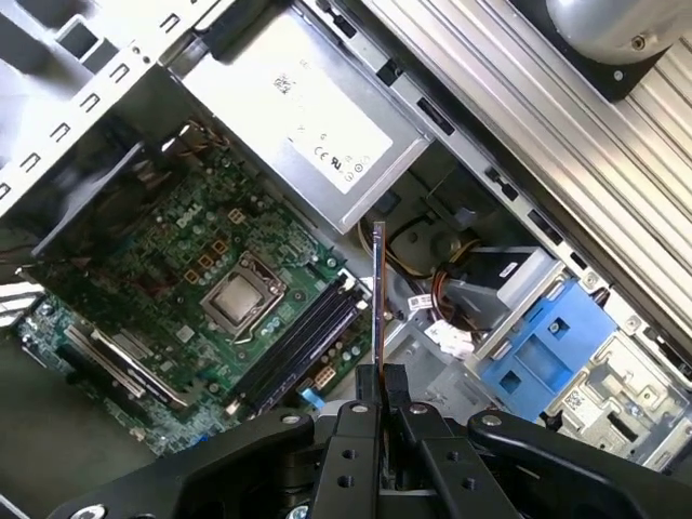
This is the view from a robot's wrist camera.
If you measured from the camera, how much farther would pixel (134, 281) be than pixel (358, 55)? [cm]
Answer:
14.2
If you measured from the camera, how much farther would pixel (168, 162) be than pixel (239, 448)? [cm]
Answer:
19.6
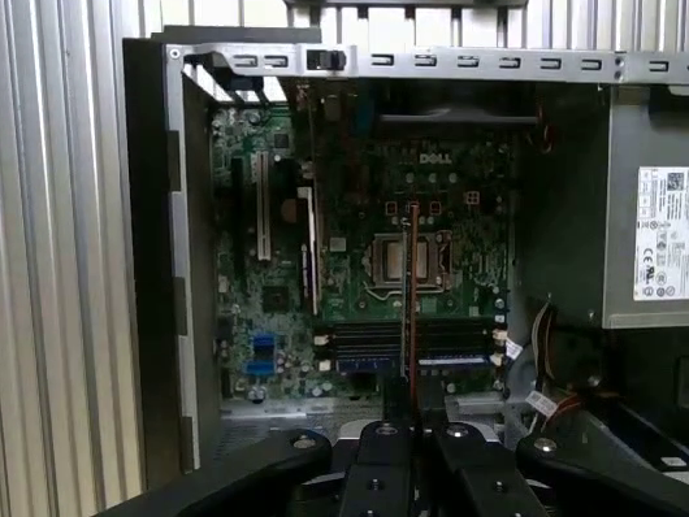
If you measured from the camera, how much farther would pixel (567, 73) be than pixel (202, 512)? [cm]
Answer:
16.9
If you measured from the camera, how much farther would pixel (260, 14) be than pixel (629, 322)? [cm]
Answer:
12.4
